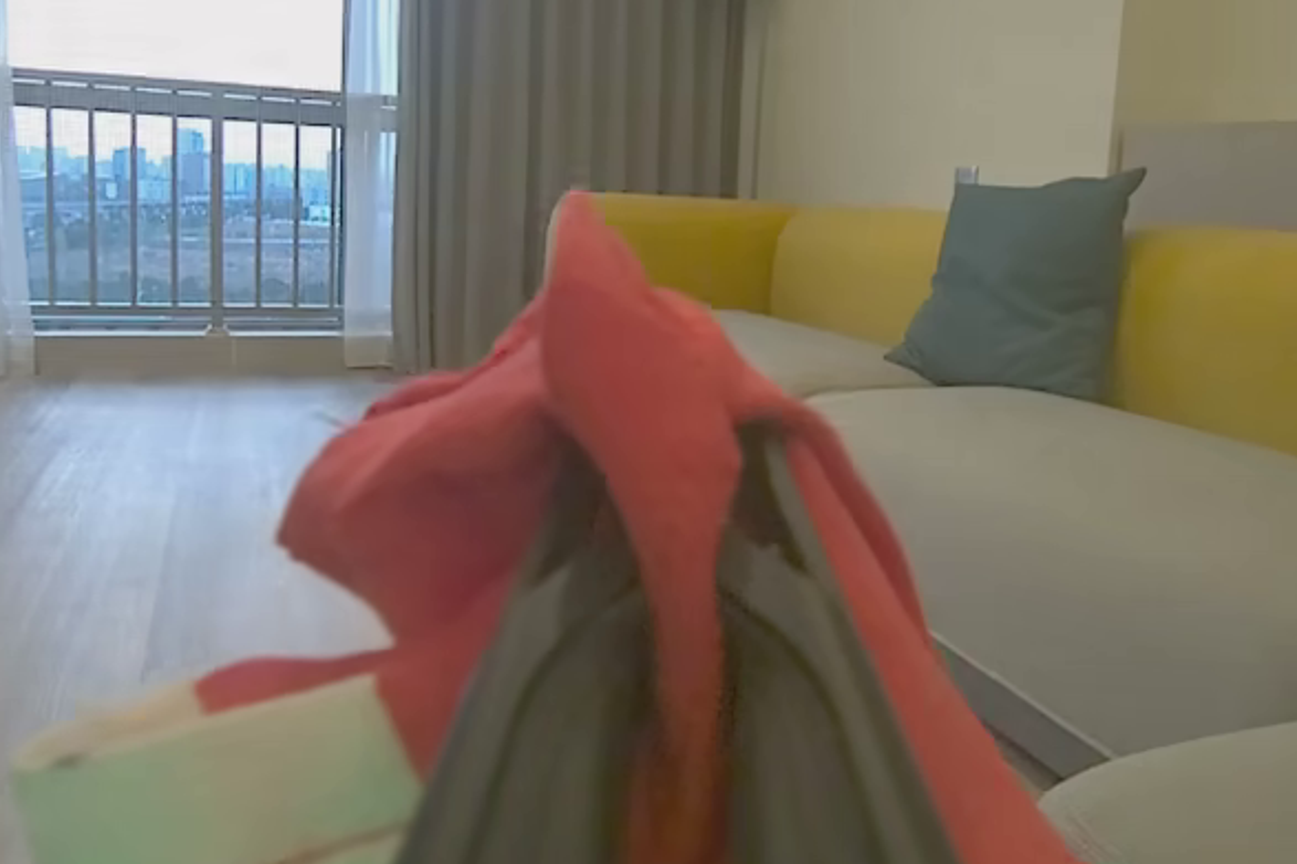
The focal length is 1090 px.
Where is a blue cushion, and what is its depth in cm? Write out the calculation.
Pixel: (1010, 328)
Edge pixels: (939, 259), (1122, 292)
Apparent span = √((1122 - 939)² + (292 - 259)²) = 186 px
Actual span ≈ 37.0 cm
Depth = focal length × actual span / apparent span = 1090 × 37.0 / 186 = 216.8 cm
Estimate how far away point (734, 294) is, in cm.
307.1
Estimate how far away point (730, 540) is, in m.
0.088
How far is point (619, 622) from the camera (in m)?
0.081
